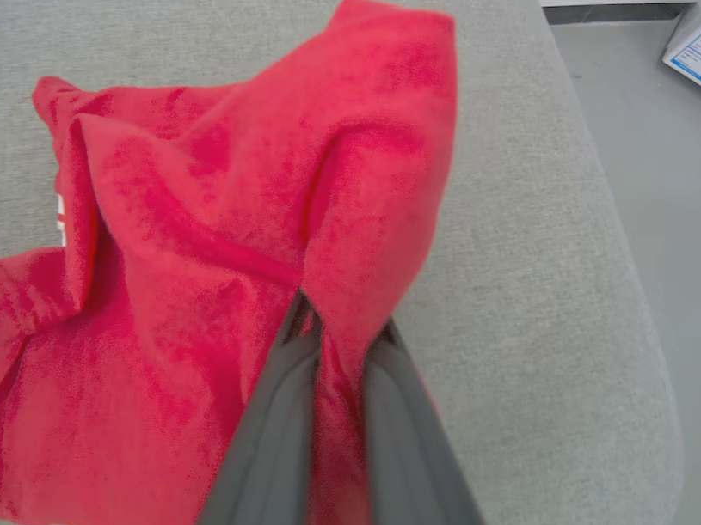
the surface at <155, 70> to the surface at <548, 450> dist: 27.4 centimetres
the surface at <548, 450> z-depth: 19.6 centimetres
estimated depth of the surface at <419, 290>: 20.7 centimetres
lens-to-surface at <567, 259> distance: 21.8 centimetres
the surface at <505, 405>/the surface at <76, 521> closer to camera: the surface at <76, 521>
